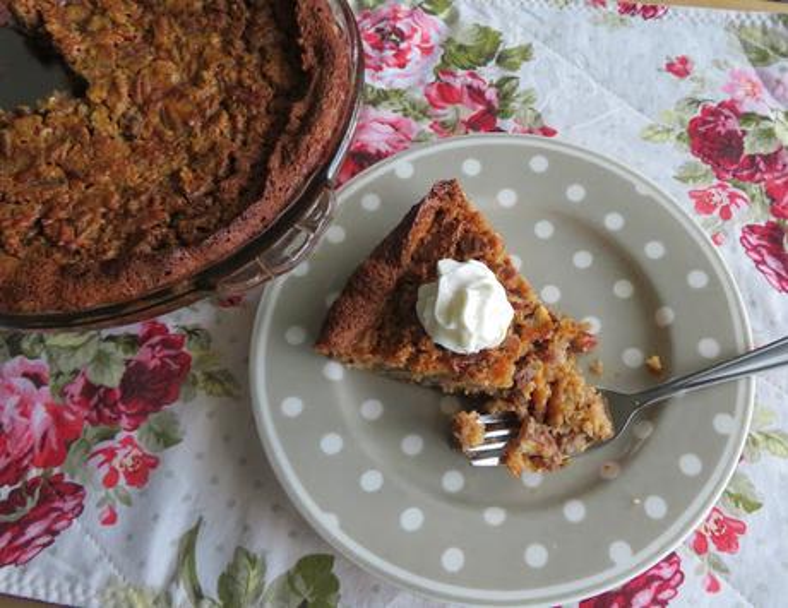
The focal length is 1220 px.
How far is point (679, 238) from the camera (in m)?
0.522
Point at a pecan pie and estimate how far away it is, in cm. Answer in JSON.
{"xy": [487, 372], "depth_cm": 49.3}
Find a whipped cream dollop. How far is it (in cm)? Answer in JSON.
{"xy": [465, 307], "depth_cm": 48.2}
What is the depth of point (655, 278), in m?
0.520
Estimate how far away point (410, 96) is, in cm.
58.7
